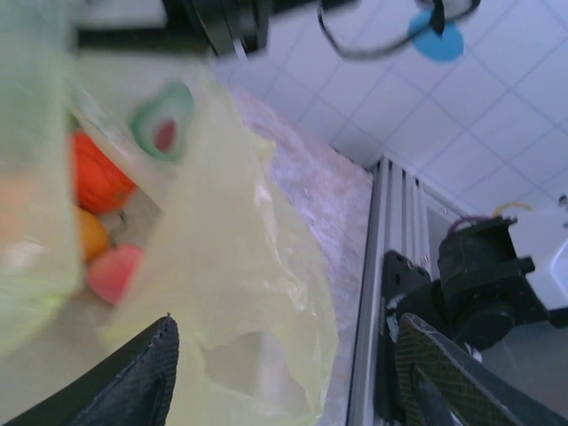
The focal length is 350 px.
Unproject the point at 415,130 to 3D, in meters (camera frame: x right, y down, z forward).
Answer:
(0.214, -0.135, 0.558)

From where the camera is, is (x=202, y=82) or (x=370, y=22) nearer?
(x=202, y=82)

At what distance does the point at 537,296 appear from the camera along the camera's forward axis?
25.5 centimetres

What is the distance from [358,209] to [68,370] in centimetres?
36.3

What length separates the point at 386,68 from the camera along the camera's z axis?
1.667 ft

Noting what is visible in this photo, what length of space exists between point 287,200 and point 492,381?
354 millimetres

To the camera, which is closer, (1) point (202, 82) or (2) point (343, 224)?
(1) point (202, 82)

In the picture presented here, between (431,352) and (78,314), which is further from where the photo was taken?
(78,314)

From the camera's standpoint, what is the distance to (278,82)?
0.56 metres

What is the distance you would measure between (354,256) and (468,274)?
0.15 metres

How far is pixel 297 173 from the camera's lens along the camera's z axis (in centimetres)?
45.1

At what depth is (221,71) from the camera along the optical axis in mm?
569

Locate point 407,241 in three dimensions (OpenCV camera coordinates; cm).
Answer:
(17.3, 3.8, 48.0)

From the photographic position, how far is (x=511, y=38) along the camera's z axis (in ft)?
1.46

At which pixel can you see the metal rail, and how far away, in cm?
(377,267), 41.6 cm

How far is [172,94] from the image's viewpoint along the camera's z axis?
6.71 inches

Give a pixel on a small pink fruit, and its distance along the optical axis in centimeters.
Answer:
(116,271), 23.3 centimeters

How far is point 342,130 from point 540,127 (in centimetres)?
29.1

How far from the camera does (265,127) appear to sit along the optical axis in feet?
1.56
